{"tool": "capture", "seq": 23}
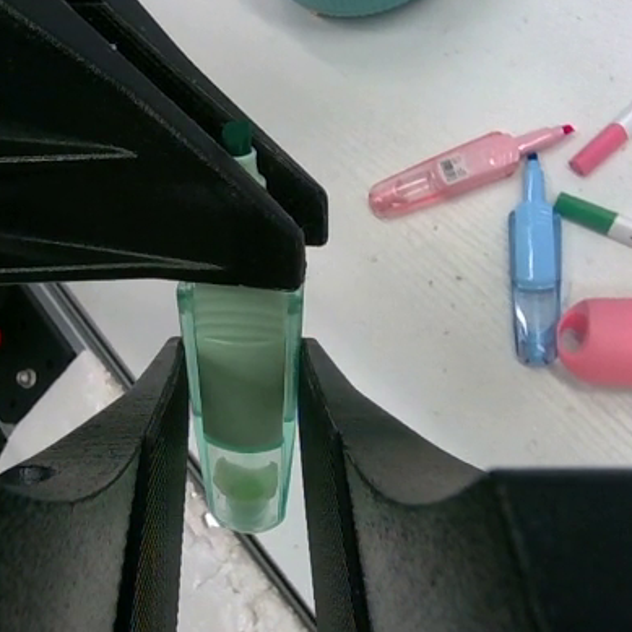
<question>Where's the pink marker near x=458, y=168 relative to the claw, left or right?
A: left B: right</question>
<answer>B</answer>
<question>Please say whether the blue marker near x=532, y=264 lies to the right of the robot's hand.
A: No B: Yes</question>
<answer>B</answer>
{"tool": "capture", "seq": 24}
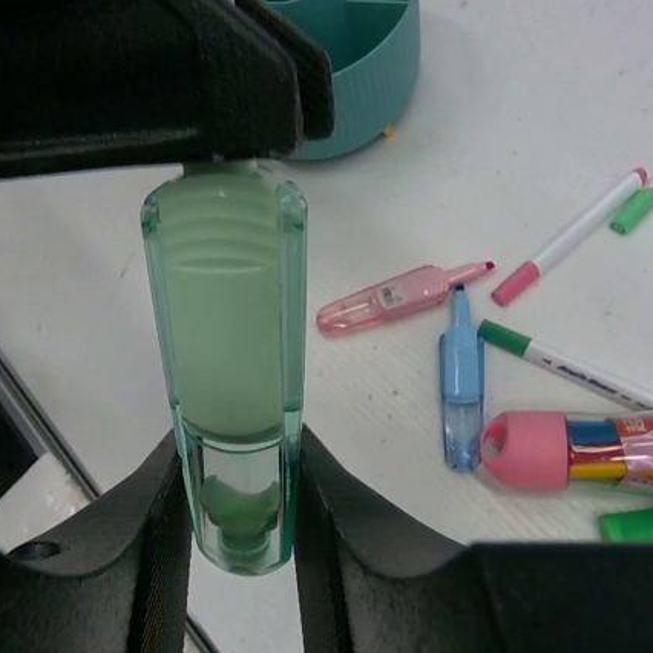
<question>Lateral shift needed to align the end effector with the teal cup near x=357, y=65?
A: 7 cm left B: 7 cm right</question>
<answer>B</answer>
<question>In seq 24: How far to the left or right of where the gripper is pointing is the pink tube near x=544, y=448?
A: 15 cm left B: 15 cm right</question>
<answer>B</answer>
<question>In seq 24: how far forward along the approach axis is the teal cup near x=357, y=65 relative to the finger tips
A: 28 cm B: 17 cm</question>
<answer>A</answer>
